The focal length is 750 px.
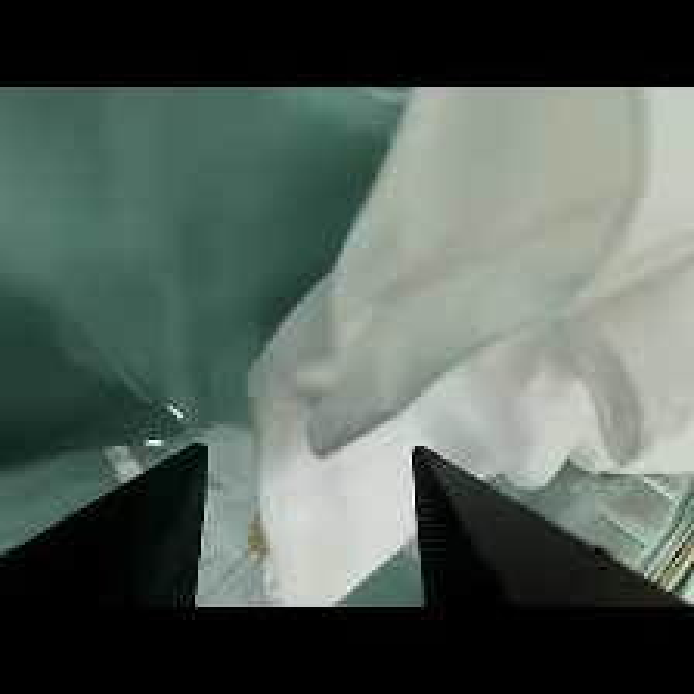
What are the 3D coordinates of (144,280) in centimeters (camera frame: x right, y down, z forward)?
(-3.5, -1.6, 14.7)

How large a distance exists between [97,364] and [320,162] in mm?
64

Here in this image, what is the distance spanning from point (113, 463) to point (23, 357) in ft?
0.125

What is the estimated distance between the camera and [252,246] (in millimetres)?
161

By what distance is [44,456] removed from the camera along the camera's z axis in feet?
0.506

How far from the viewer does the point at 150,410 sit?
0.167 metres

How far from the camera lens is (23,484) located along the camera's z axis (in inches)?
6.08

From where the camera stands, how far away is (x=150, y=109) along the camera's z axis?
0.129m

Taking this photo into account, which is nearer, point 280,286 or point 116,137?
point 116,137

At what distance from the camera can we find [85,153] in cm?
12.5

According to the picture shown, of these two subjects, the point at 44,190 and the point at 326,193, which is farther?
the point at 326,193

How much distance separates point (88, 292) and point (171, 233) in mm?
20

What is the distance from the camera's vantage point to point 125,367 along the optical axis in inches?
6.13

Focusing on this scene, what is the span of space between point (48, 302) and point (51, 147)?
0.029 meters

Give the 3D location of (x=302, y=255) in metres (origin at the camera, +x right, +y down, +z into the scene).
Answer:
(-0.005, -0.024, 0.173)

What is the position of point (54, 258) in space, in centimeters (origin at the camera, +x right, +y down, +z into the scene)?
(-4.8, -1.8, 13.2)

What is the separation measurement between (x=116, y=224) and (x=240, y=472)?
0.280 feet

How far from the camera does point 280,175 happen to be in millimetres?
156

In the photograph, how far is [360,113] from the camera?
16.2cm
